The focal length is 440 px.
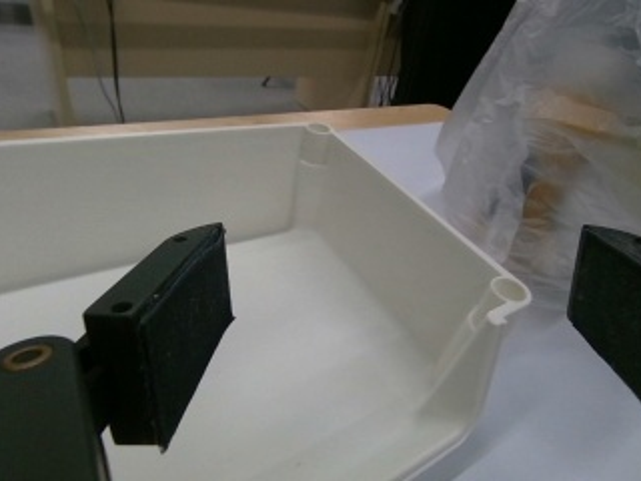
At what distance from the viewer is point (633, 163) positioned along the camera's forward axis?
20.1 cm

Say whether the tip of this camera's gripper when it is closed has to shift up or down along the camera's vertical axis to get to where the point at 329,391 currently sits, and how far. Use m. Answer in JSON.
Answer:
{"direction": "down", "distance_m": 0.073}

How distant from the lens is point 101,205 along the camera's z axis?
257 mm

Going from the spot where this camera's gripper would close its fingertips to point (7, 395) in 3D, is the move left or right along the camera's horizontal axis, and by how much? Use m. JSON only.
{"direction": "left", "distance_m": 0.058}

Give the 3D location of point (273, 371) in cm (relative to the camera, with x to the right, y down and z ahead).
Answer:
(-2.5, 7.1, 23.6)

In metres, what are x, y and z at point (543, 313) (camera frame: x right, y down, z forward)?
(0.158, 0.052, 0.294)

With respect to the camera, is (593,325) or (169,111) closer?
(593,325)

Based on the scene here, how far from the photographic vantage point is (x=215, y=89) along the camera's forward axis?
7.686ft

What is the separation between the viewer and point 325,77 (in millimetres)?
1779

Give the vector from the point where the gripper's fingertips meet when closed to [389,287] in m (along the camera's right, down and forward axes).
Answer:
(0.025, 0.022, 0.161)

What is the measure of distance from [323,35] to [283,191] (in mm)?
1543

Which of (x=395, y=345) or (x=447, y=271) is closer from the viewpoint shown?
(x=447, y=271)

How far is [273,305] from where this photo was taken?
275 millimetres

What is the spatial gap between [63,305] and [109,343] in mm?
216

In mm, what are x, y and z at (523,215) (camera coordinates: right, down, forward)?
(122, -15, 252)

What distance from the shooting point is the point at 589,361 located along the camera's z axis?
0.885 ft

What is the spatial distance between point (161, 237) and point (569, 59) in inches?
9.97

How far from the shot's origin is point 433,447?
0.185 m

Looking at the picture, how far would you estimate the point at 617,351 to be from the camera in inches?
3.30

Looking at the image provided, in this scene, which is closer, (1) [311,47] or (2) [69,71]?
(2) [69,71]

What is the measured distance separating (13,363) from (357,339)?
0.694 ft

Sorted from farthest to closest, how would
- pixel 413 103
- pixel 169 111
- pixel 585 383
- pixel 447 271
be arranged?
1. pixel 169 111
2. pixel 413 103
3. pixel 585 383
4. pixel 447 271

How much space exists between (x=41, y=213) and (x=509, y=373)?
0.281 m

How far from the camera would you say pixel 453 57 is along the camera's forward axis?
142.1cm

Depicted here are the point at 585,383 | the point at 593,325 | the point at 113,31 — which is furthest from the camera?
the point at 113,31

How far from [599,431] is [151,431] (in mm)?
253

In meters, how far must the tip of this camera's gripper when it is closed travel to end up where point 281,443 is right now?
0.134
